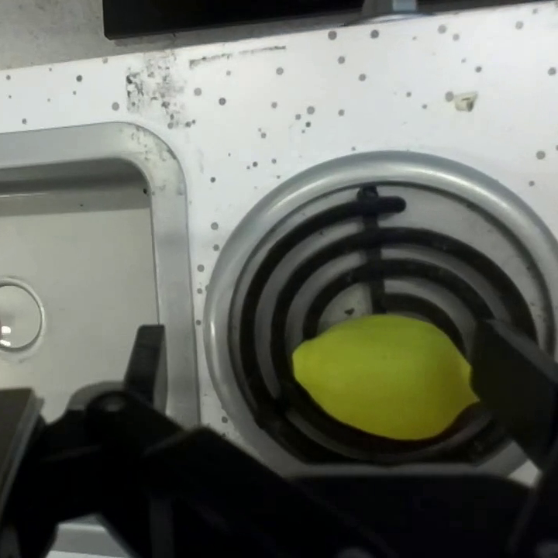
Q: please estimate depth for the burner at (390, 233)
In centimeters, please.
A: 19.6
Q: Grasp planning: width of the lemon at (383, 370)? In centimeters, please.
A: 4.2
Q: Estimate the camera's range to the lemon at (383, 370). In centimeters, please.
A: 17.4
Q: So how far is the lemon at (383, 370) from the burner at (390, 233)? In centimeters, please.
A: 5.0
